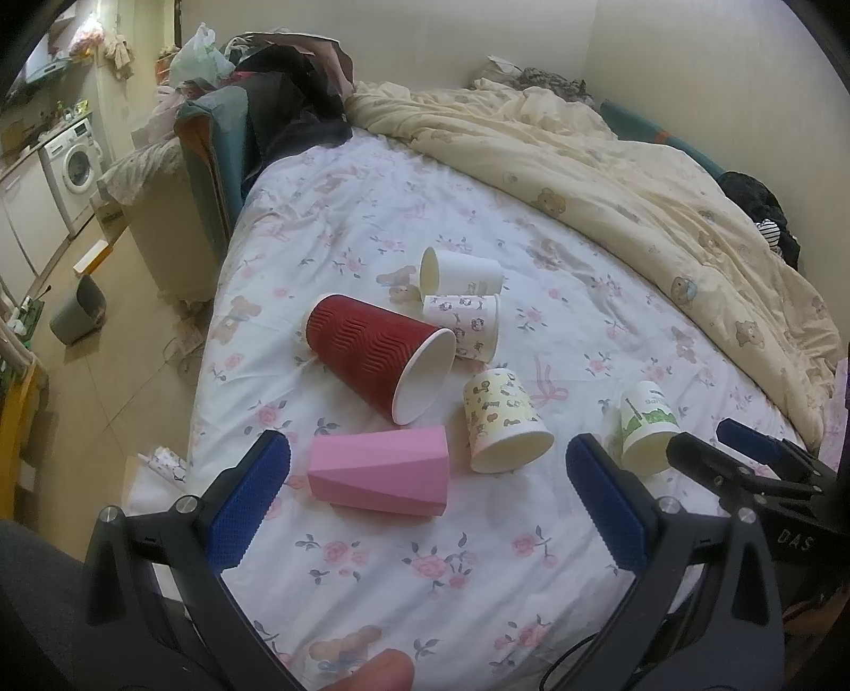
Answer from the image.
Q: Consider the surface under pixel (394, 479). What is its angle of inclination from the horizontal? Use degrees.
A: ~30 deg
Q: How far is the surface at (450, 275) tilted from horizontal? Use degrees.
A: ~38 deg
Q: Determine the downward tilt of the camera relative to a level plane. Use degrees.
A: ~51 deg
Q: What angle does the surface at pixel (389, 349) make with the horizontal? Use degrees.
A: ~32 deg
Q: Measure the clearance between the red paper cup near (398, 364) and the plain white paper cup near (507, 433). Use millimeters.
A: ~23 millimetres
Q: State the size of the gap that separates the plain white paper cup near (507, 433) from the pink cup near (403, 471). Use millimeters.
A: ~27 millimetres
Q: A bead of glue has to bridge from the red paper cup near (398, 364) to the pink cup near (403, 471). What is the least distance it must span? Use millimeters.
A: ~20 millimetres
